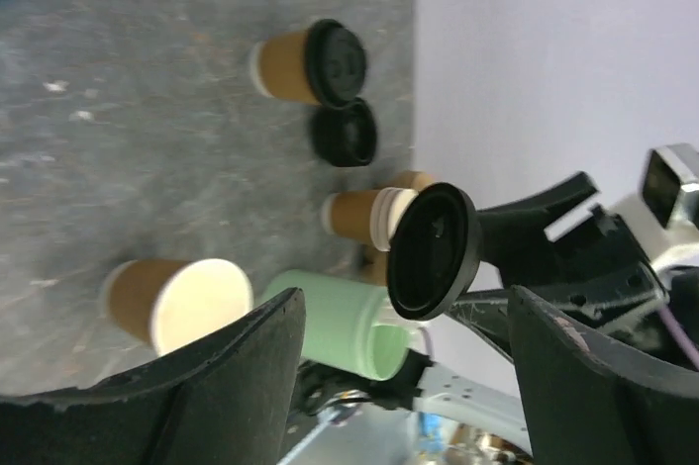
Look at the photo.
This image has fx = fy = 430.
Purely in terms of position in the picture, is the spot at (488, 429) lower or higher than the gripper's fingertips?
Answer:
Lower.
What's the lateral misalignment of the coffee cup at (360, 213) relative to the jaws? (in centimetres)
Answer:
6.1 cm to the left.
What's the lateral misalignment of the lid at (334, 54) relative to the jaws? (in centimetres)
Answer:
7.0 cm to the left.
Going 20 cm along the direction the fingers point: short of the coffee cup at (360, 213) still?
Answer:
Yep.
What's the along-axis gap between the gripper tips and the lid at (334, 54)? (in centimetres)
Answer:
Around 32.7 cm.
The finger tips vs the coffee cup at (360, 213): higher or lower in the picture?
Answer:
Lower.
